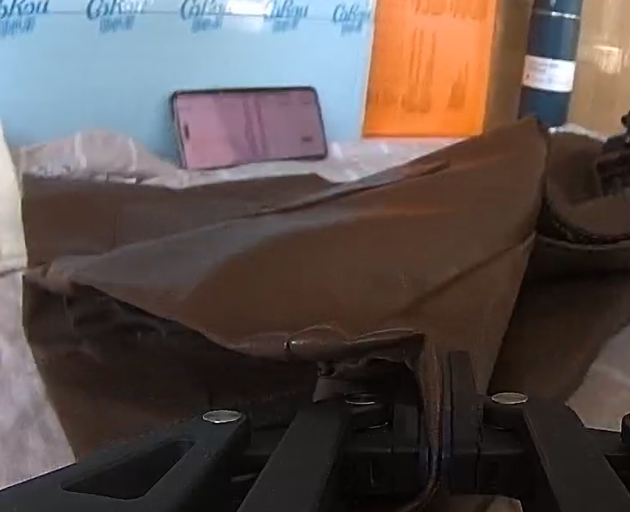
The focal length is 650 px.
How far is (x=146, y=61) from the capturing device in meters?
0.502

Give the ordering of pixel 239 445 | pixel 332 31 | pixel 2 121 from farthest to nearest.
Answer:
pixel 332 31, pixel 2 121, pixel 239 445

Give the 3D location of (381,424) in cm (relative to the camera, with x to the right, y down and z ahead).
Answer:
(1.1, 2.8, 10.6)

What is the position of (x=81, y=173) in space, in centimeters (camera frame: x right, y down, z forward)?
(-16.2, -5.3, 42.3)

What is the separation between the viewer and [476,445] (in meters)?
0.095

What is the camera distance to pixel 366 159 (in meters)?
0.603

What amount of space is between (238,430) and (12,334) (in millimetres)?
196

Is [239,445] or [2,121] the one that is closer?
[239,445]

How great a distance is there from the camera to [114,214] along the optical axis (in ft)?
1.030

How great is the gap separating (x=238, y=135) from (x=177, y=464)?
0.492 meters

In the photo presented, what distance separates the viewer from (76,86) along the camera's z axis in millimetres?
471

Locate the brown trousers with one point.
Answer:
(302, 256)

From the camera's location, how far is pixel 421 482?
0.098 meters

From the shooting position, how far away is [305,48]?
59.8cm

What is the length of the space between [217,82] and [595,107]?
0.570 metres

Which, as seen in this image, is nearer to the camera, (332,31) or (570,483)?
(570,483)

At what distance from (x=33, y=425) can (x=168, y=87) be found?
1.242ft

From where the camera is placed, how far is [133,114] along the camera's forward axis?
0.509 meters
